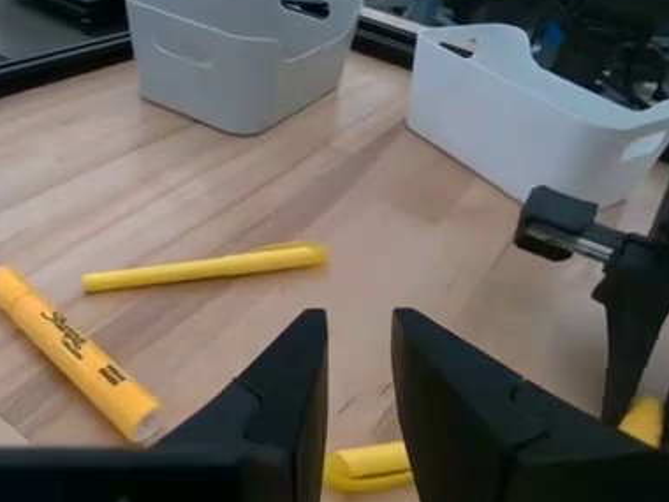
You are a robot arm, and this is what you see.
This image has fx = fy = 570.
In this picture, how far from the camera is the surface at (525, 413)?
2.6in
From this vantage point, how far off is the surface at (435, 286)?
13.7in
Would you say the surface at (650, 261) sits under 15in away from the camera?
Yep
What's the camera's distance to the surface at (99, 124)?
17.1in
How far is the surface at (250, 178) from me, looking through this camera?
16.1in
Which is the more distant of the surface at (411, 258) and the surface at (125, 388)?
The surface at (411, 258)
